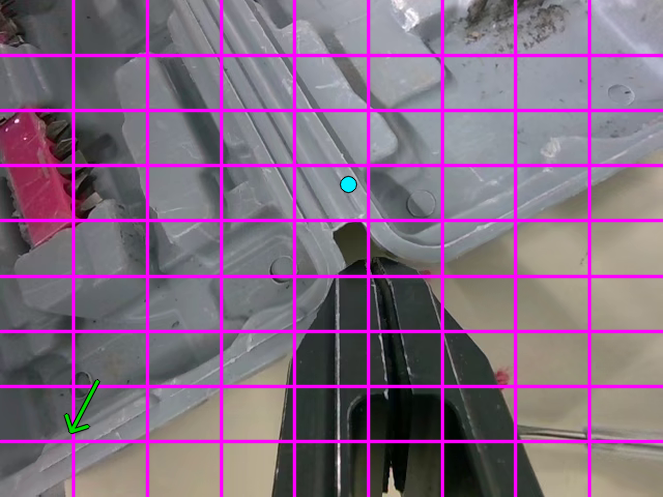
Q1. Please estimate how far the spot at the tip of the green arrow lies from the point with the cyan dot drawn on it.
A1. 3.8 in

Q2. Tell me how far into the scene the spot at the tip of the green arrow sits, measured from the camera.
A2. 4.2 in

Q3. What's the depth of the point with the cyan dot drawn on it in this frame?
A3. 3.8 in

